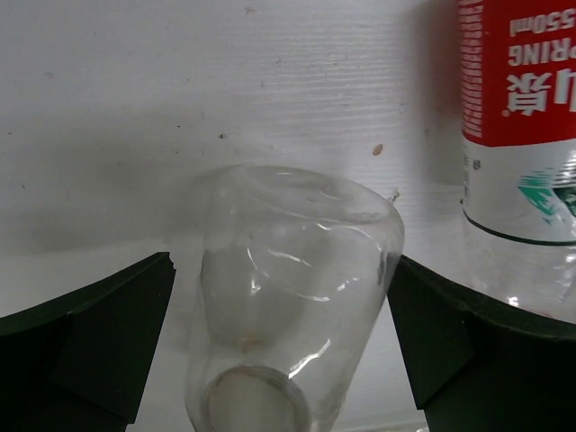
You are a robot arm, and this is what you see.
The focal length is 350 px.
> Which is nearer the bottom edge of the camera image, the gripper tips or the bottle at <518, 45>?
The gripper tips are nearer the bottom of the camera image than the bottle at <518, 45>.
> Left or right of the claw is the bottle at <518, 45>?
right
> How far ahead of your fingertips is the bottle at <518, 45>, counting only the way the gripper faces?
The bottle at <518, 45> is 0.026 meters ahead.
